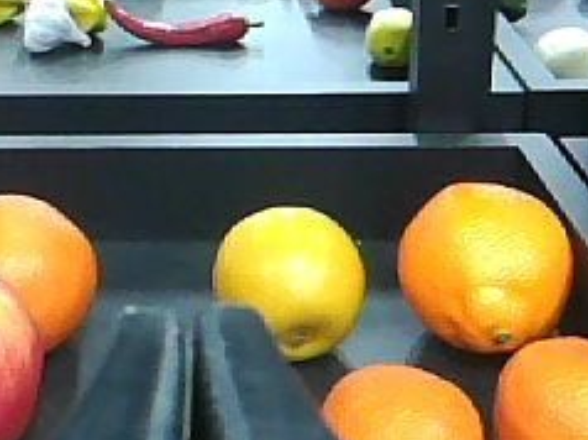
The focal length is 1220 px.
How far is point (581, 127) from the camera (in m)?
0.899
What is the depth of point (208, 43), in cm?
125.9
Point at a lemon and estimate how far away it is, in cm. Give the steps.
Location: (287, 260)
Endpoints: (235, 223), (353, 325)
Apparent size = sqrt((353 - 235)^2 + (325 - 223)^2) = 156 px
Physical size: about 8.5 cm
Depth = focal length * physical size / apparent size = 1220 * 8.5 / 156 = 66.5 cm
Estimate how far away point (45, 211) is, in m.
0.700
